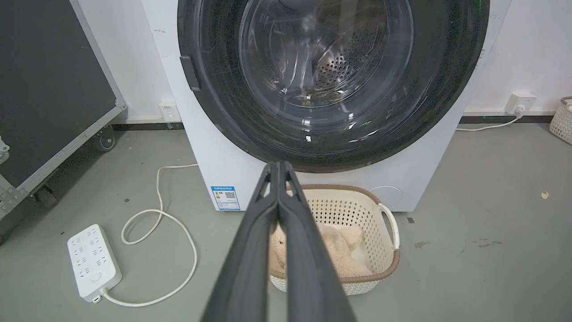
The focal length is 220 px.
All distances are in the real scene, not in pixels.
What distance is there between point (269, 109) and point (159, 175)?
66.2 cm

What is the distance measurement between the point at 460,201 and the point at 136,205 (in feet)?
3.641

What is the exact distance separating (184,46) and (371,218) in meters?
0.548

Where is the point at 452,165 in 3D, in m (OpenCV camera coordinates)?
(0.653, 0.040, 0.831)

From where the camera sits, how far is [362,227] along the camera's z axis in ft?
1.891

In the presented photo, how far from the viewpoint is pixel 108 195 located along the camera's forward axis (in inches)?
32.56

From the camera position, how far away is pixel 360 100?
0.463 m

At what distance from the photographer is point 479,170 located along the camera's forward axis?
802 millimetres

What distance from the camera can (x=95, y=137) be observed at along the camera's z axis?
39.22 inches

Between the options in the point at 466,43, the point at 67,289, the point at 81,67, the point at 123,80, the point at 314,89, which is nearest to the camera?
the point at 466,43

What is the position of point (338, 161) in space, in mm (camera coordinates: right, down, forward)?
(118, 14, 475)

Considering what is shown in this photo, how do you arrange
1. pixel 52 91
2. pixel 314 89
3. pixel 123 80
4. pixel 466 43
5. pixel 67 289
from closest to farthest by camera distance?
pixel 466 43 → pixel 314 89 → pixel 67 289 → pixel 52 91 → pixel 123 80

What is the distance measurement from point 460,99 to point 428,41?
0.158 metres

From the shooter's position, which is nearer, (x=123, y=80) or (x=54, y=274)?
(x=54, y=274)

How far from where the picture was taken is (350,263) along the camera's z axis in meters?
0.473

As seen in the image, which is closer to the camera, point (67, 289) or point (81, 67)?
point (67, 289)

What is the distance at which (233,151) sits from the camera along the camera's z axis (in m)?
0.534

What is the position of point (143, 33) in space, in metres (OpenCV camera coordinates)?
(-0.592, -0.513, 0.895)

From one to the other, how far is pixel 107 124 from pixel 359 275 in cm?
119.6

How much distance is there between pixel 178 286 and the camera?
547mm

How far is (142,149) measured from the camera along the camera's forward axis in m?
1.056

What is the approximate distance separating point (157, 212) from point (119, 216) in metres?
0.134

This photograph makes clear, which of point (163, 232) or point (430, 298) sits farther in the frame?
point (163, 232)
